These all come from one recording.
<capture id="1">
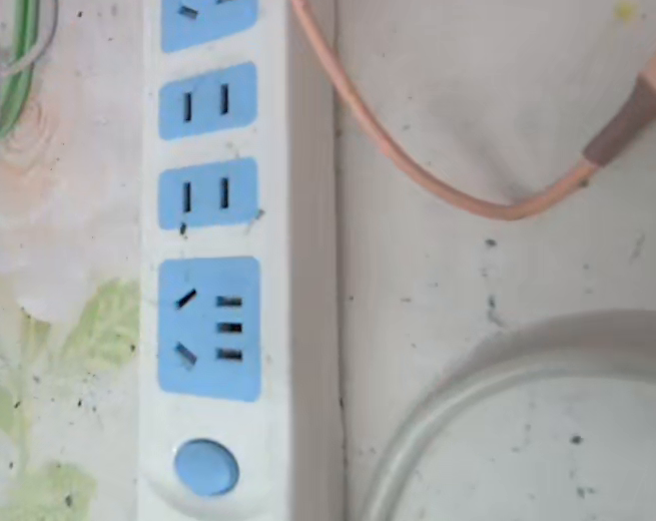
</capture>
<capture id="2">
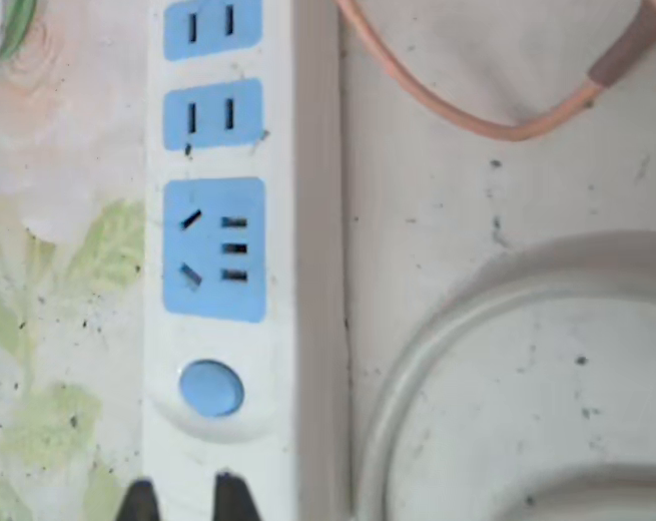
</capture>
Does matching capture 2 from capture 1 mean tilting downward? Yes.
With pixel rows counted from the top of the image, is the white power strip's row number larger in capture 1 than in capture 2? Yes.
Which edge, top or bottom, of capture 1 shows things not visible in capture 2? Top.
